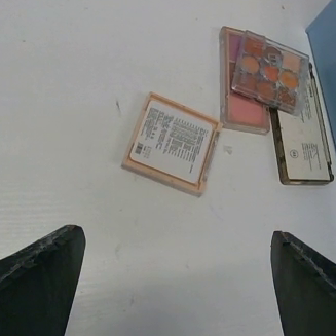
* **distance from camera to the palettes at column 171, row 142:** 337 mm
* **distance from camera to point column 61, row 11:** 362 mm
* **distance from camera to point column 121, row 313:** 291 mm
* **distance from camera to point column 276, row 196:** 359 mm
